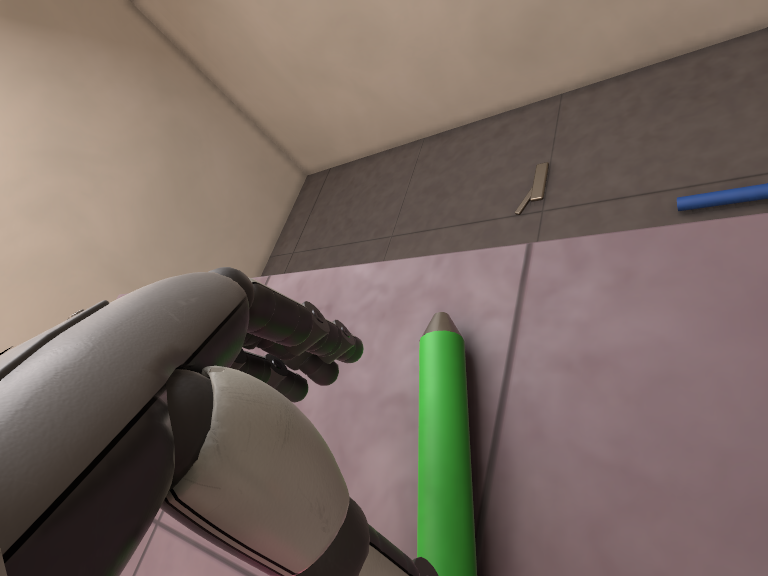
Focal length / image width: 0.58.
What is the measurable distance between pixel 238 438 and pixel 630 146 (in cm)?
129.3

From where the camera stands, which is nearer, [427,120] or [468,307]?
[468,307]

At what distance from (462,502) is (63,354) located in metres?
0.15

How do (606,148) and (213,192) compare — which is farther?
(213,192)

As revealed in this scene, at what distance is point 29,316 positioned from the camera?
1268 mm

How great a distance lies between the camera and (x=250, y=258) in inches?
72.37

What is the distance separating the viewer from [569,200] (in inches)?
45.53

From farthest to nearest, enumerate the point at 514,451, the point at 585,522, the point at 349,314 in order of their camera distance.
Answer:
the point at 349,314 > the point at 514,451 > the point at 585,522

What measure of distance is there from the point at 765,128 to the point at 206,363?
4.119 ft

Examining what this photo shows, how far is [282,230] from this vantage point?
6.454 ft

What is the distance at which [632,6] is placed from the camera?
1123 millimetres

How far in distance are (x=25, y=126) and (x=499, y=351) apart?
5.204 ft

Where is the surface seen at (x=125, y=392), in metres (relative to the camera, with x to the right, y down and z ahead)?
(-0.035, 0.014, 0.062)

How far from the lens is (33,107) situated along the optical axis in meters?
1.30

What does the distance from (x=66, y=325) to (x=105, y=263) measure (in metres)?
1.58

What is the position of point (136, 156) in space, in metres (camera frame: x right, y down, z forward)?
(-0.822, -0.437, 1.517)

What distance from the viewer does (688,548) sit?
0.14 m

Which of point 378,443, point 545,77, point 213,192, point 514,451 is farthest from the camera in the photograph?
point 213,192

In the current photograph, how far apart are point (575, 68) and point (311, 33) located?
0.81m

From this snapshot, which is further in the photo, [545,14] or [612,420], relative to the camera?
[545,14]

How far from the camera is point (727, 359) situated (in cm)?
16.2

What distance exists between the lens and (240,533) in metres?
0.07

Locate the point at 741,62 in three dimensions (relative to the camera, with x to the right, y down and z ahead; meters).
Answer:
(0.840, -0.530, 1.073)
